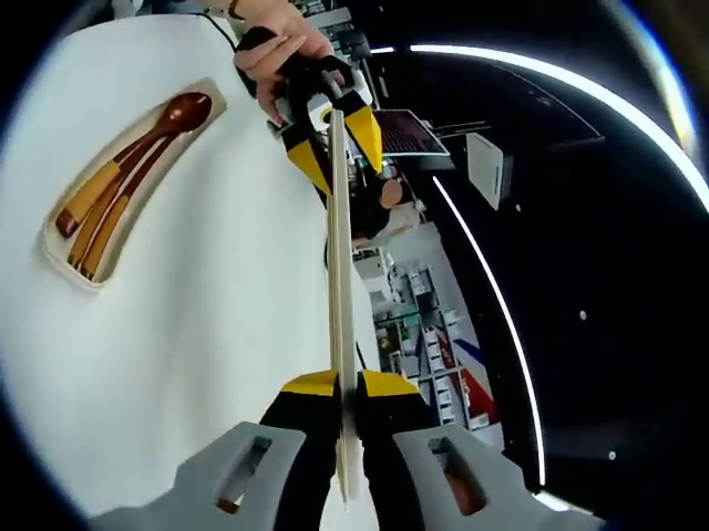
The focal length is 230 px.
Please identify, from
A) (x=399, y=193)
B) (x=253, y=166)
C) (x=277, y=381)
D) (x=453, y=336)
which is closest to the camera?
(x=277, y=381)

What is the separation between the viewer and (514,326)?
3.021m

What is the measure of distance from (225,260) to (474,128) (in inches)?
31.42

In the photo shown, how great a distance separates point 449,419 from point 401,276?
3.487 meters

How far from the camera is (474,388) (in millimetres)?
3915

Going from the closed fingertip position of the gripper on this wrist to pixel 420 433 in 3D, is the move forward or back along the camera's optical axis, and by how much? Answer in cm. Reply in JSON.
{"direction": "back", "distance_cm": 7.4}

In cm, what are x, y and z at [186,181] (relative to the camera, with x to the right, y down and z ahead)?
(-14.5, -7.4, 15.8)

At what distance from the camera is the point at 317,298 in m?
0.426

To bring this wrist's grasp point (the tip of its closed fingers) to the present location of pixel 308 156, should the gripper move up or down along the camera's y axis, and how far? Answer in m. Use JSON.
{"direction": "up", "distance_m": 0.130}

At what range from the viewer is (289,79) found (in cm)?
14.1

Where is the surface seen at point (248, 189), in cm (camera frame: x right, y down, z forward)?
(-13.1, -9.7, 26.8)

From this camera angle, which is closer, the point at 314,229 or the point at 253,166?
the point at 253,166

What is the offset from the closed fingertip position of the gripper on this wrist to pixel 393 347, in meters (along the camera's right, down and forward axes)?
(0.887, 1.696, 4.551)

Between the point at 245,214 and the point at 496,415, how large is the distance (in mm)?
5497

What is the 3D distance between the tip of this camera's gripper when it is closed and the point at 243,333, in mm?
134

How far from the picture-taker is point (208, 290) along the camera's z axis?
0.553 ft

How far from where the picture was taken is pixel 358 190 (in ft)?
6.914

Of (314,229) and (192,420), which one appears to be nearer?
(192,420)

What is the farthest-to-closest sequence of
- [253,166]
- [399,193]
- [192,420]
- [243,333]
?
[399,193], [253,166], [243,333], [192,420]

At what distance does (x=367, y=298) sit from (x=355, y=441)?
0.964 meters

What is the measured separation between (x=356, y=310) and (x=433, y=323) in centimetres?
349.0

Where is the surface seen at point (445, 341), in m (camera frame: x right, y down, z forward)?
(2.079, 1.673, 4.656)

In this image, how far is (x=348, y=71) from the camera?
0.140 m

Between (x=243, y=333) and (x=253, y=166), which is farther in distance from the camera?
(x=253, y=166)

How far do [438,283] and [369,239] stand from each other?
374.0 cm

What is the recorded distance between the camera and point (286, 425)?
0.060 metres

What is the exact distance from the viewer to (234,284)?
0.205m
